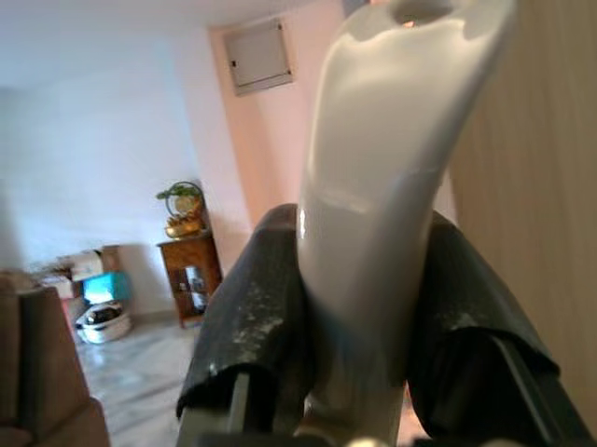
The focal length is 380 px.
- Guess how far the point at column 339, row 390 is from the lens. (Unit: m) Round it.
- I'd estimate 0.07 m.
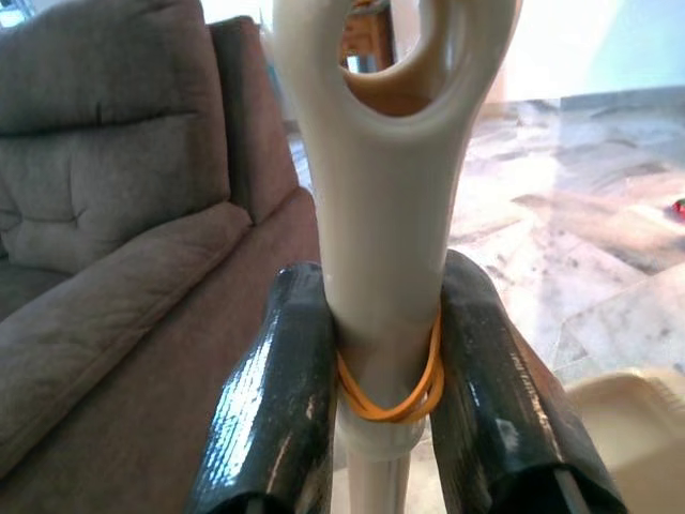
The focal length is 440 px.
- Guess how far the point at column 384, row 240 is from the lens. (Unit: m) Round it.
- I'd estimate 0.06 m.
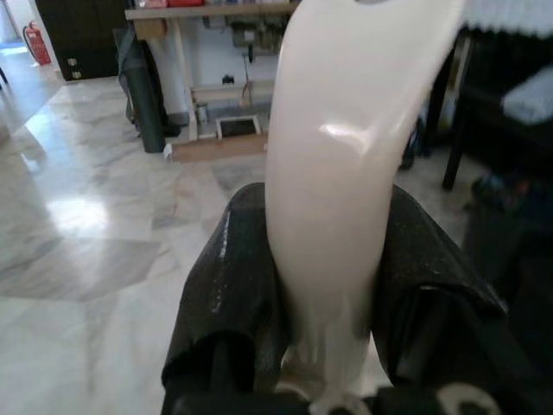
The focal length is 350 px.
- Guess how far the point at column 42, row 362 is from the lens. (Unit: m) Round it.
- I'd estimate 0.88 m.
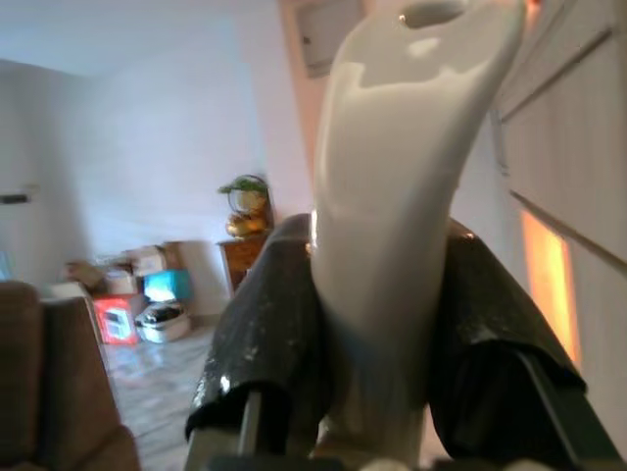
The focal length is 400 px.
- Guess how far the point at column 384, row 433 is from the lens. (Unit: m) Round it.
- I'd estimate 0.07 m.
